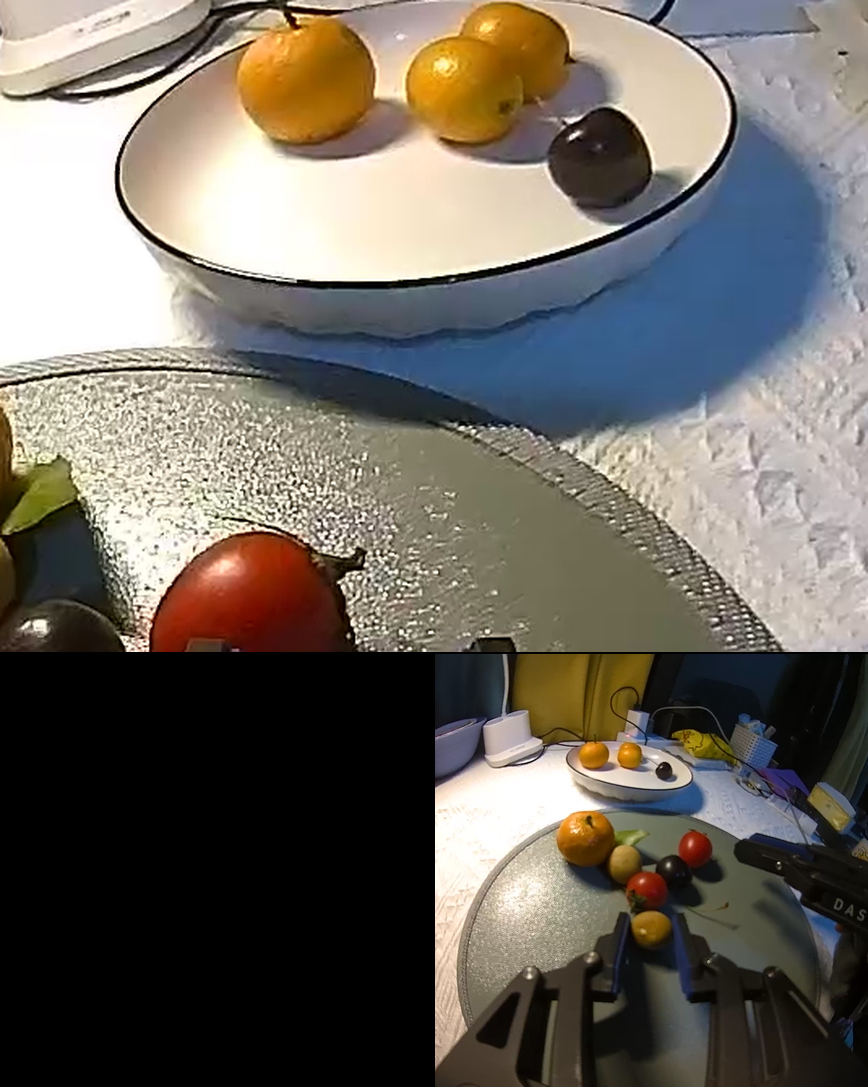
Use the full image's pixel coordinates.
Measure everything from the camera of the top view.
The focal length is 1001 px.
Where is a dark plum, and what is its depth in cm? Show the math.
Position in the image: (599, 159)
Edge pixels: (554, 183), (647, 141)
Apparent size = sqrt((647 - 554)**2 + (183 - 141)**2) = 102 px
Physical size ~ 2.7 cm
Depth = focal length * physical size / apparent size = 1001 * 2.7 / 102 = 26.5 cm
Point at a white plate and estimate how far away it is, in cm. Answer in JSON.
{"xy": [364, 253], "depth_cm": 26.7}
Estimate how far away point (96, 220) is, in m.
0.315
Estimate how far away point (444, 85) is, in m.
0.285
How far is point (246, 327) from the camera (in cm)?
26.0
